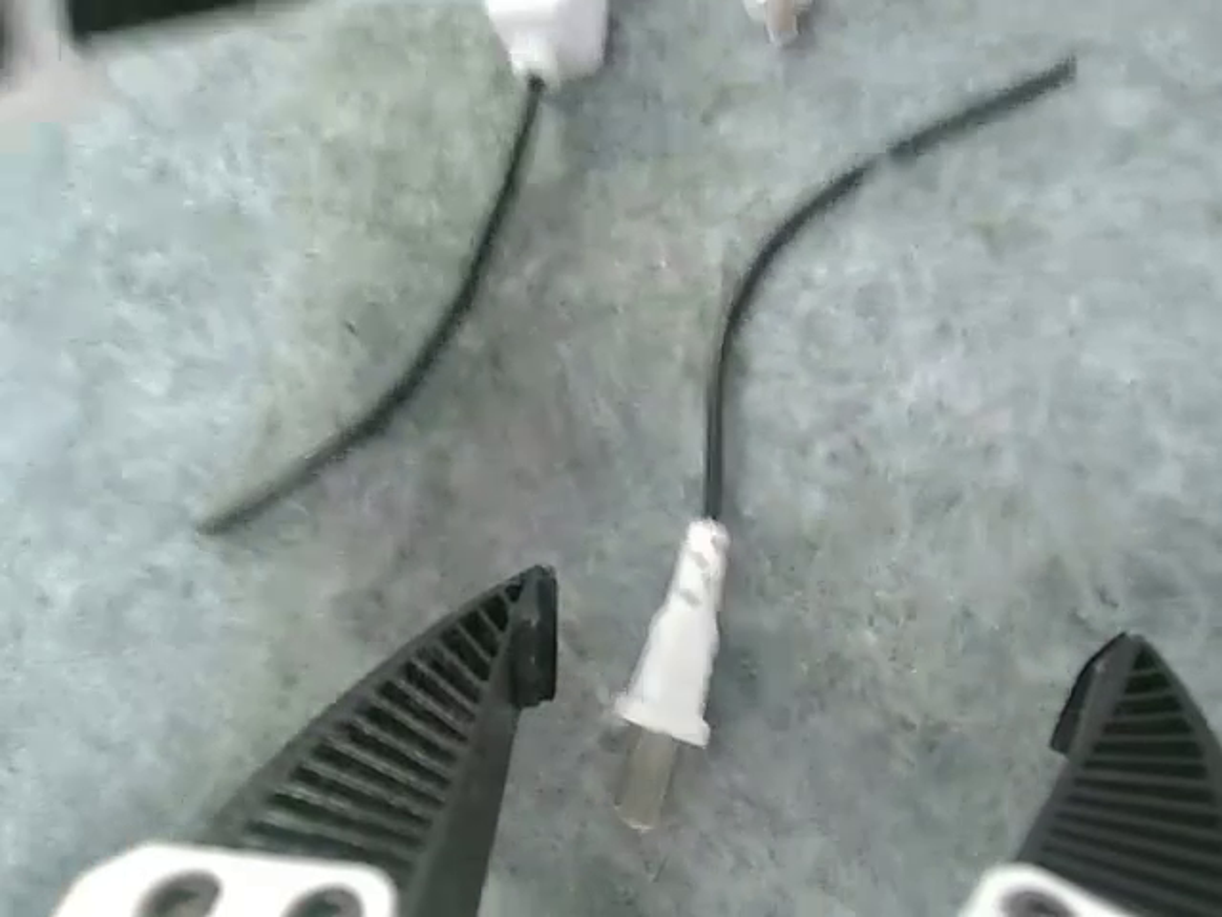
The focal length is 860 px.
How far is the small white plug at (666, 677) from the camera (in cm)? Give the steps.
Real size ≈ 5.0 cm
Endpoints: (651, 825), (680, 550)
Apparent size = sqrt((680 - 651)^2 + (825 - 550)^2) = 277 px
Distance from the camera = focal length * real size / apparent size = 860 * 5.0 / 277 = 15.5 cm
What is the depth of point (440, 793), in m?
0.084
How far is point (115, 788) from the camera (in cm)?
18.6
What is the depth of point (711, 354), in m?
0.177
